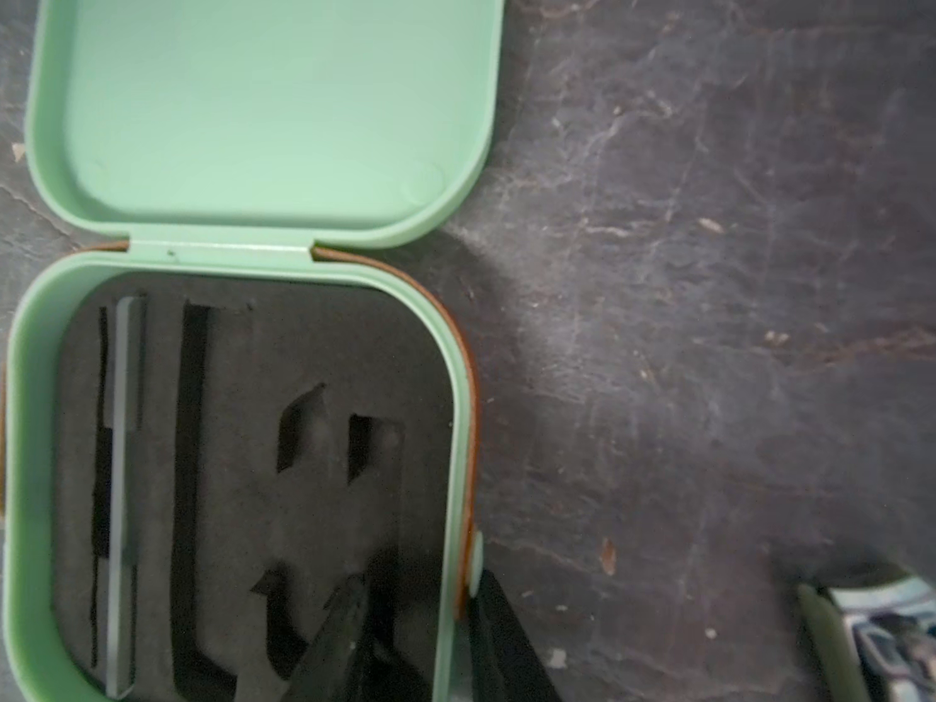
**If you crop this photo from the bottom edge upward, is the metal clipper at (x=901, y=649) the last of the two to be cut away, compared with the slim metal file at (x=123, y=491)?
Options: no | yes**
no

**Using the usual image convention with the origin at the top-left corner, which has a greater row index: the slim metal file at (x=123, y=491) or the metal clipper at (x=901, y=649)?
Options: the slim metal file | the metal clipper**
the metal clipper

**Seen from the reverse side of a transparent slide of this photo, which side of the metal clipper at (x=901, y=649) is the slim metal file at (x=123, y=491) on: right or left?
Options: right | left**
right

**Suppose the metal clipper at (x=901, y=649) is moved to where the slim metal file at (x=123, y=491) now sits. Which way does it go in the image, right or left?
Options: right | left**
left

